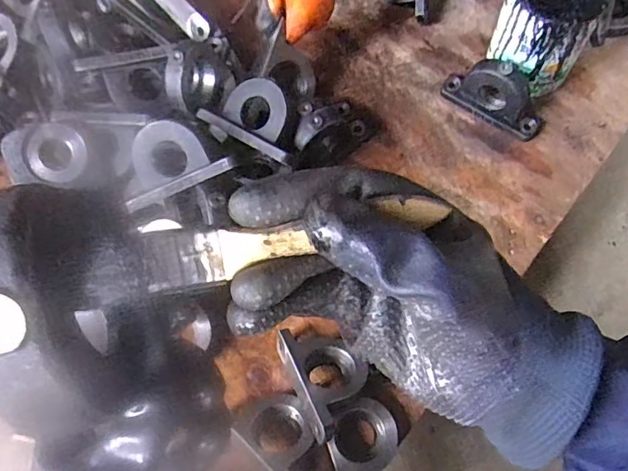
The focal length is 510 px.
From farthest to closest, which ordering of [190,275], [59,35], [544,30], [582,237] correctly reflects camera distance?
[582,237] > [59,35] > [544,30] > [190,275]

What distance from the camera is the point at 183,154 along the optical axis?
66.7 centimetres

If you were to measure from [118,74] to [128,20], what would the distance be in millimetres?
109

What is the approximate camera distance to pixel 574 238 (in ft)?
2.591

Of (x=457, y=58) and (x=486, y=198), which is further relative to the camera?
(x=457, y=58)

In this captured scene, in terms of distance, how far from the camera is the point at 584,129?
2.457 feet

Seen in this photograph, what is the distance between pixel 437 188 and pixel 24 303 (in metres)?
0.643

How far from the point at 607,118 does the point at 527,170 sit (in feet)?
0.491

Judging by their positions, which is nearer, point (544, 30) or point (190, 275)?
point (190, 275)

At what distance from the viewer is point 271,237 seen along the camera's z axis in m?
0.205

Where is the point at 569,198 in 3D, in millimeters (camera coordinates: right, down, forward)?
(363, -52, 708)

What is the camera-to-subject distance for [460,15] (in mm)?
834

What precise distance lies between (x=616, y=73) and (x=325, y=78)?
0.442 metres

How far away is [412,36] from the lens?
2.727ft

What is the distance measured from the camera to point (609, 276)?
2.529ft

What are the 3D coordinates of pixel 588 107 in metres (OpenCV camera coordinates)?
(0.413, -0.190, 0.756)

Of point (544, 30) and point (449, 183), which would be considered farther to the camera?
point (449, 183)

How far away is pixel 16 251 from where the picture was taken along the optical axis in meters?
0.168

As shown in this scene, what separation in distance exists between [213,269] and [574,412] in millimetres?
155

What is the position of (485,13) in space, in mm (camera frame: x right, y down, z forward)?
(273, -347, 826)

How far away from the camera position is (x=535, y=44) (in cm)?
68.1

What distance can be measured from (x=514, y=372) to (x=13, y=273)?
179mm

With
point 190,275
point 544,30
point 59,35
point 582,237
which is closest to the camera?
point 190,275
